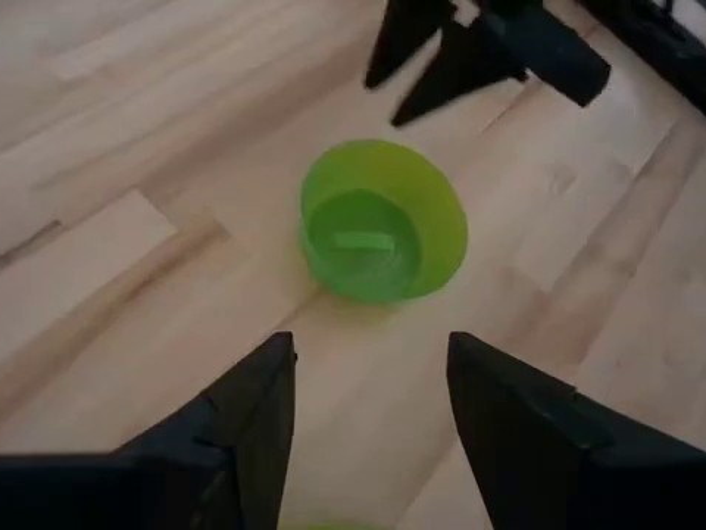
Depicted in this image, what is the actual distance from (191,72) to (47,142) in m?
0.12

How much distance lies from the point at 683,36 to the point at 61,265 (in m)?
0.71

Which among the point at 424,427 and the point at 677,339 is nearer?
the point at 424,427

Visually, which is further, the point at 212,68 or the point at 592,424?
the point at 212,68

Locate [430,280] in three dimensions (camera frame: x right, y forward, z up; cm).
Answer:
(5.4, 34.1, -1.1)

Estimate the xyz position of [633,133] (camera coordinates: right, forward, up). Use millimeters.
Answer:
(301, 522, 142)

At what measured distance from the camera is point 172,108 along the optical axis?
34.9cm

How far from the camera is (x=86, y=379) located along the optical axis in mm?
266

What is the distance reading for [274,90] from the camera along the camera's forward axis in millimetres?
386

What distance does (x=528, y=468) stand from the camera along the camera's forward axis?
70 millimetres

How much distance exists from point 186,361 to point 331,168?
0.537 ft

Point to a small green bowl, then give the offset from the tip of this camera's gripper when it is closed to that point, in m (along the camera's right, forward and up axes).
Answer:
[384, 221], offset (0.018, 0.262, 0.054)

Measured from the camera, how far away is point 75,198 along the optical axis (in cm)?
30.2

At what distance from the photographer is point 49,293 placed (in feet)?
0.91

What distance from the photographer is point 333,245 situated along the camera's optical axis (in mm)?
349

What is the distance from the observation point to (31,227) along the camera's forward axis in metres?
0.29

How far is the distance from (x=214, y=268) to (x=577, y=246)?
1.037 feet
